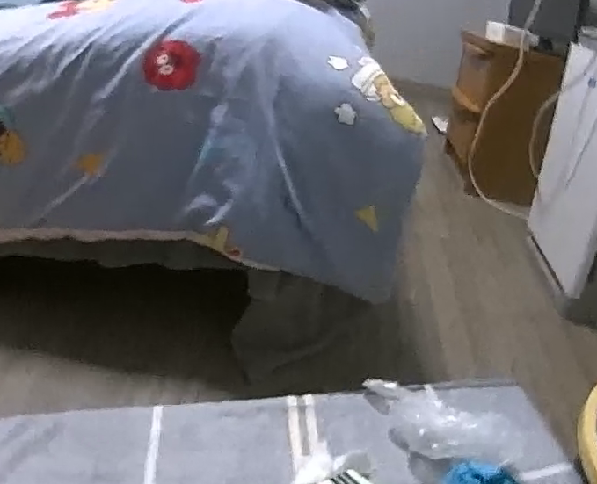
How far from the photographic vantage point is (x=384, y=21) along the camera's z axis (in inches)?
118.16

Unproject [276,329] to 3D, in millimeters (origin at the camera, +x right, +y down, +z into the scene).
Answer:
(-34, 135, 826)

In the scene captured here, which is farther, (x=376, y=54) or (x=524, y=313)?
(x=376, y=54)

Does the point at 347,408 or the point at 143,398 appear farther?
the point at 143,398

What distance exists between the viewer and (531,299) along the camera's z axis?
1121 mm

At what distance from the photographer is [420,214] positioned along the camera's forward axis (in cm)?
145.4

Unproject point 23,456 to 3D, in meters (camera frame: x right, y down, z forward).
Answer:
(-0.222, 0.161, 0.367)

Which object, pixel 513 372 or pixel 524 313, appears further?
pixel 524 313

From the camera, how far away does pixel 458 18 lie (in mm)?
2921

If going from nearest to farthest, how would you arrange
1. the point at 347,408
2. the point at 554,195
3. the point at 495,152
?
the point at 347,408, the point at 554,195, the point at 495,152

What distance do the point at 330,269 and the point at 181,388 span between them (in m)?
0.28

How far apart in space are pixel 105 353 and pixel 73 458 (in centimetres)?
47.7

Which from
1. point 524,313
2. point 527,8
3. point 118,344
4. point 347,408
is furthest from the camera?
point 527,8

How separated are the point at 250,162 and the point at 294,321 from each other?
27.2cm

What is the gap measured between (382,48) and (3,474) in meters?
3.14

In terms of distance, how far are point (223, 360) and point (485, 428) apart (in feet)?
1.61

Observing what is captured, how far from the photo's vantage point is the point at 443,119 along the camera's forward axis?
250.0 centimetres

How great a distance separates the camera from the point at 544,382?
867 millimetres

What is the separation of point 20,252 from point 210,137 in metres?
0.39

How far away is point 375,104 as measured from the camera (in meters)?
0.69

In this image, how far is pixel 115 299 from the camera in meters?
0.97

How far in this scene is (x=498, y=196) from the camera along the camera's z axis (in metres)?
1.63

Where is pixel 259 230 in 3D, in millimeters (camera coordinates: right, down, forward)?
(-50, -15, 701)
